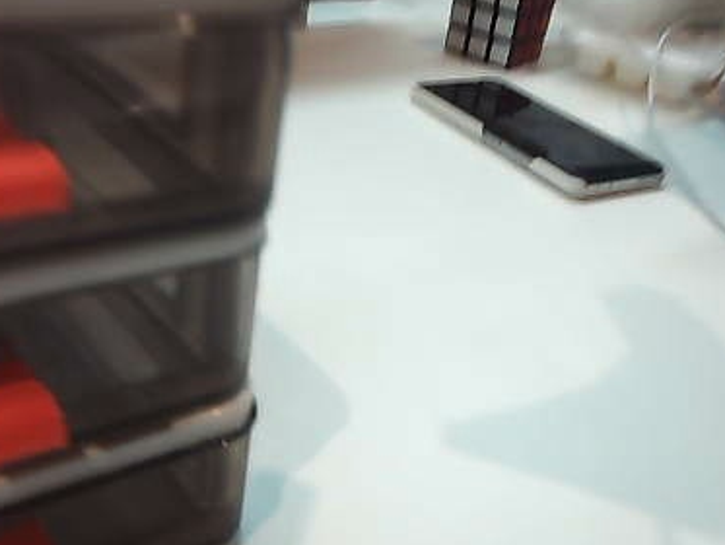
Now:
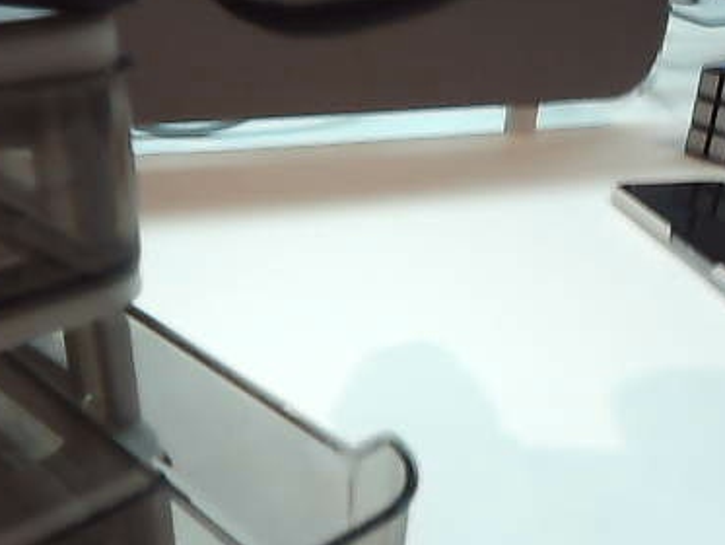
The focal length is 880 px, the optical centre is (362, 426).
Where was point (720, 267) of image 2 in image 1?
[537, 160]
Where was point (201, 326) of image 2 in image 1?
hidden
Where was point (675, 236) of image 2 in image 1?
[488, 133]
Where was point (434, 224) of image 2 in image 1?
hidden
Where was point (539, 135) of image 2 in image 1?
[311, 32]
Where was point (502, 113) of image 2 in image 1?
hidden
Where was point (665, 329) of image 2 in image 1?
[517, 219]
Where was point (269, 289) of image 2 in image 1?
hidden
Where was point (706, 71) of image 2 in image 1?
out of view
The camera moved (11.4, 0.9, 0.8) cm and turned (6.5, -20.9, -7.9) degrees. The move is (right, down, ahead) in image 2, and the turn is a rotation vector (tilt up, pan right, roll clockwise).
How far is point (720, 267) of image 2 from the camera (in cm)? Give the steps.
In image 1: (537, 160)
Lens distortion: small
Corrected for the turn = (537, 160) rotated by (-6.5, 20.9, 7.9) degrees = (939, 287)
Parallax in x = 939 - 720 = 219 px
Pixels from centre = 939 - 362 = 577 px
Depth = (focal length * move right - pixels from centre * move ahead) / parallax = (880 * 11.4 - 577 * 0.8) / 219 = (10032 - 461.6) / 219 = 9570.4 / 219 = 43.7 cm
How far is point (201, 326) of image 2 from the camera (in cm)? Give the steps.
In image 1: hidden, so can't triangulate
Depth ~ 38.9 cm
